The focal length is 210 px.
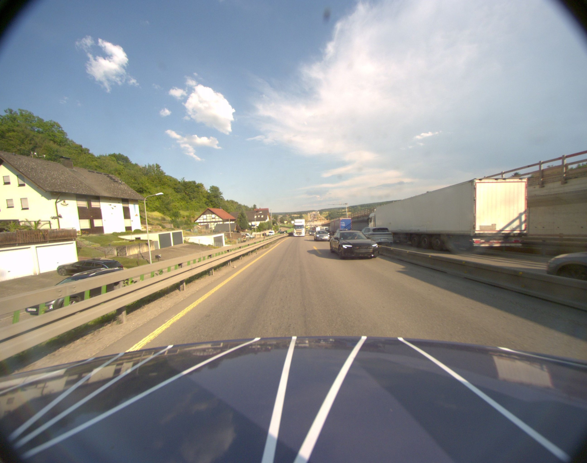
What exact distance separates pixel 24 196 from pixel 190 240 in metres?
19.3

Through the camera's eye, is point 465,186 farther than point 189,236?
No

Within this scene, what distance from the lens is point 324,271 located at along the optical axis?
8230 mm

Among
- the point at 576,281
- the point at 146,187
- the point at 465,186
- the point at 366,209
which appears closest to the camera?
the point at 576,281

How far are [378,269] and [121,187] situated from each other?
43.3 m

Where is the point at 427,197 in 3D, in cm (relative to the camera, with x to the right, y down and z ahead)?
(919, -249, 1427)

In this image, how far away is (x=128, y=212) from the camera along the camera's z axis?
113 ft

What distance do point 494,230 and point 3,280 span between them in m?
32.3

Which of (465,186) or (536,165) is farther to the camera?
(536,165)

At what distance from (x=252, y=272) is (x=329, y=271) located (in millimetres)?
3144

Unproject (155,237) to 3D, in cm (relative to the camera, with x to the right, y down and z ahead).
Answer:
(-1985, 52, 2943)

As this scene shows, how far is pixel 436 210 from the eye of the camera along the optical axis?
13267 millimetres

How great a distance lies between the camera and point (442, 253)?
42.7 feet

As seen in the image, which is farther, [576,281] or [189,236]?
[189,236]

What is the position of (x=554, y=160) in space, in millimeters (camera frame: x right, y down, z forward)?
(15504, -4363, 12287)

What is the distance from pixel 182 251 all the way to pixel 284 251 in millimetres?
20649

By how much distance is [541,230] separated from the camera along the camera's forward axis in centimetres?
1425

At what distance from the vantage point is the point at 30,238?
16.8 m

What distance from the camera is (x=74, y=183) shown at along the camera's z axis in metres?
27.7

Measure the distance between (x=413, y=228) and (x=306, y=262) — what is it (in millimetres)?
10372

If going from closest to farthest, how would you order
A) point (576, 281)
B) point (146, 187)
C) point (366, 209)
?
point (576, 281), point (366, 209), point (146, 187)

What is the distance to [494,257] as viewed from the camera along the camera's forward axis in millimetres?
10930

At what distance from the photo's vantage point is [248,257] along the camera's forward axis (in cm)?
1359
